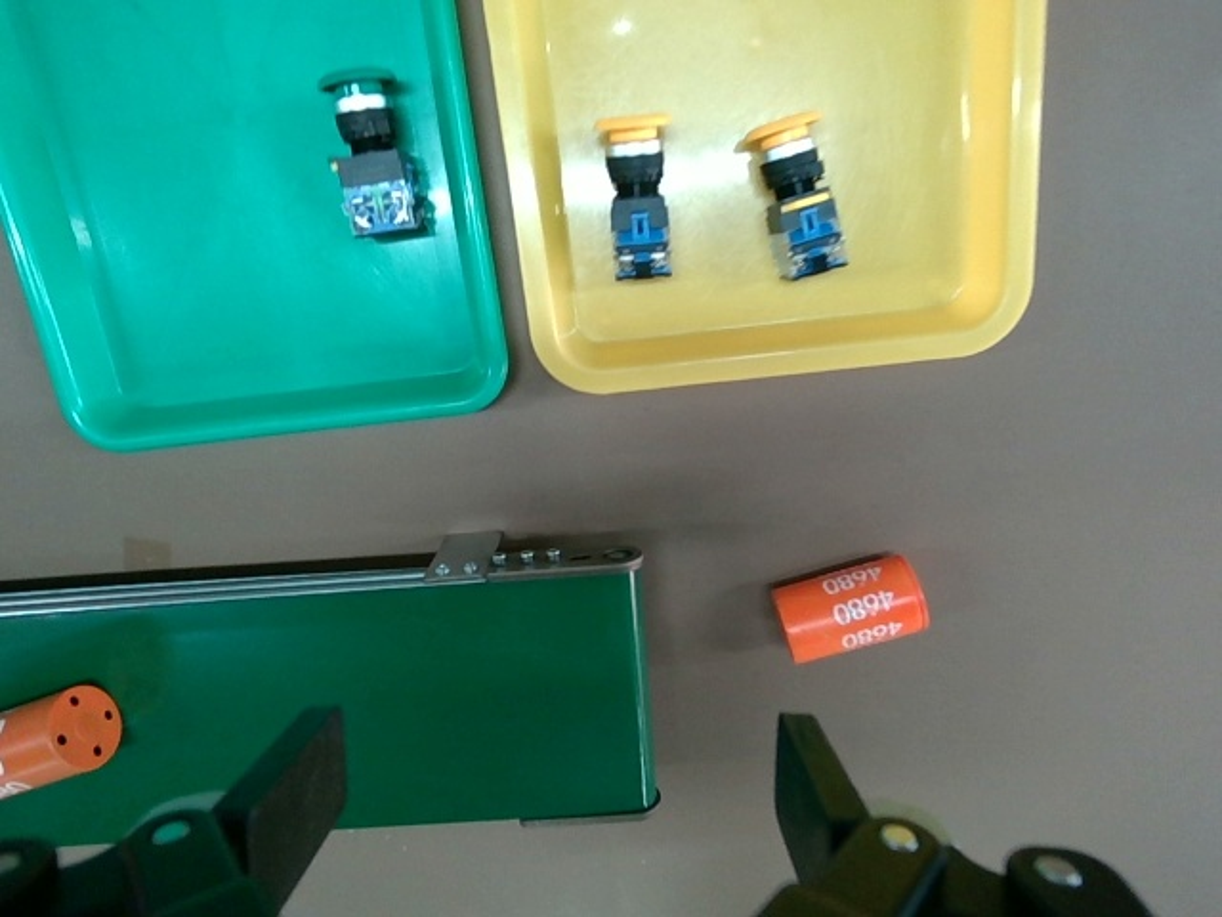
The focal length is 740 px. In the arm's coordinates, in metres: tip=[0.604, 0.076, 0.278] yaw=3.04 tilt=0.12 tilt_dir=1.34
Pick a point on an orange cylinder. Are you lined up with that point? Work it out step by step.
Orange cylinder: pixel (860, 606)
Where the gripper would land: (600, 451)
Offset right in the picture ≈ 0.148 m
Offset up in the picture ≈ -0.083 m
Picture right, in the arm's axes = (cos(yaw), sin(yaw)) = (cos(3.04), sin(3.04)) = (-0.995, 0.101)
Picture up, in the arm's axes = (-sin(yaw), cos(yaw)) = (-0.101, -0.995)
Move = offset right × picture right + offset up × picture up = 0.148 × (-0.995, 0.101) + (-0.083) × (-0.101, -0.995) = (-0.139, 0.098) m
Goal = tip + move = (0.604, 0.076) + (-0.139, 0.098) = (0.465, 0.174) m
Distance to move = √((-0.139)² + 0.098²) = 0.170 m
Lined up (within 0.02 m)? 0.170 ≥ 0.02, so no
